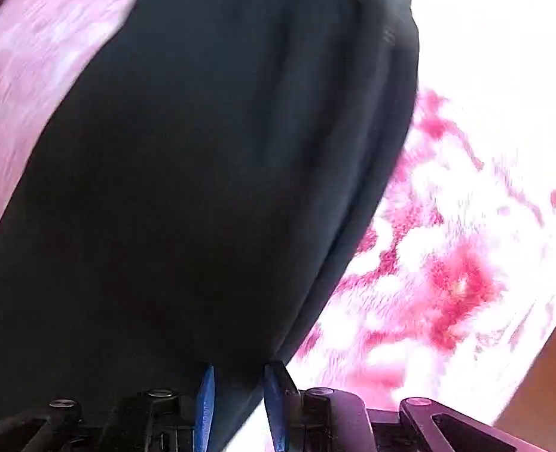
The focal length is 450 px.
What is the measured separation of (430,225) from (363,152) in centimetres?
3.9

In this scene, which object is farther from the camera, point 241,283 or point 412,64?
point 412,64

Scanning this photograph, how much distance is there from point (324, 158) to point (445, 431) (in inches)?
4.71

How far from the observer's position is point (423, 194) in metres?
0.169

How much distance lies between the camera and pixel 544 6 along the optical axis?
17.3cm

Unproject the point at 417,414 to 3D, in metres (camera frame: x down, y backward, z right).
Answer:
(0.037, -0.082, 0.029)

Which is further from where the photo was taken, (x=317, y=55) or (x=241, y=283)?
(x=317, y=55)

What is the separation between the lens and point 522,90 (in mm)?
166

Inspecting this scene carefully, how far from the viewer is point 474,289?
15.5cm

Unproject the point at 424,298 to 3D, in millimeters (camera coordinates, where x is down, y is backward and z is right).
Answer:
(26, -159, 55)

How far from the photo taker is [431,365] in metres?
0.152

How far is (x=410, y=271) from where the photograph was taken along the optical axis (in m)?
0.163

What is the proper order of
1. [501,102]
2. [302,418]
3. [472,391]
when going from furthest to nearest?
[501,102] > [472,391] > [302,418]

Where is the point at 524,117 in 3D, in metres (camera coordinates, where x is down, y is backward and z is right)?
(-0.047, -0.163, 0.103)

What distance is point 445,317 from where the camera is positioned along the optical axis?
0.156 m

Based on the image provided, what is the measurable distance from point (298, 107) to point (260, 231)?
0.188ft

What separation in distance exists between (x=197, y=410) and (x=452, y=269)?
108 mm

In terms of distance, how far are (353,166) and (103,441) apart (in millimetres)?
136

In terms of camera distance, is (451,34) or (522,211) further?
(451,34)

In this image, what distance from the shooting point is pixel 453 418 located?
0.080m

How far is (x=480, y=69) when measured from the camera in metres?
0.175

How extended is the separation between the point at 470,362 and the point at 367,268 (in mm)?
53

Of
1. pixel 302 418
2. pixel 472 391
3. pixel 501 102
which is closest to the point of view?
pixel 302 418
